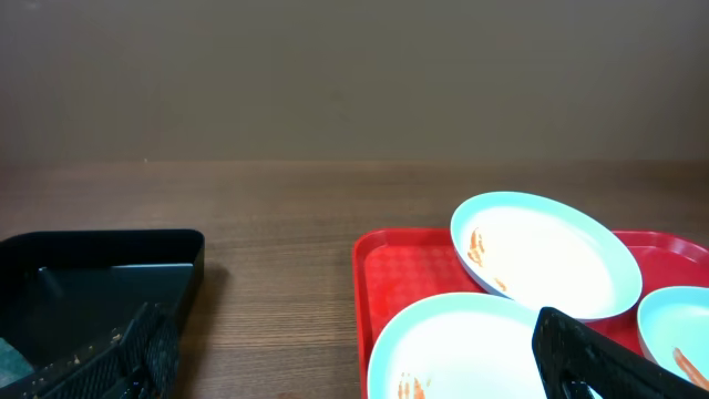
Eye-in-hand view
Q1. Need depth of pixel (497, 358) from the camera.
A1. 11 inches

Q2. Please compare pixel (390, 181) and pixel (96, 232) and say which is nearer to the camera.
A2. pixel (96, 232)

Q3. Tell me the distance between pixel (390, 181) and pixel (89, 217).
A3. 16 inches

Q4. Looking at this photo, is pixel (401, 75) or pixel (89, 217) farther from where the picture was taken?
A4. pixel (401, 75)

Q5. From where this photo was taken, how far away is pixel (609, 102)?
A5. 24 inches

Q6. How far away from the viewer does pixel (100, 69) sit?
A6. 20 inches

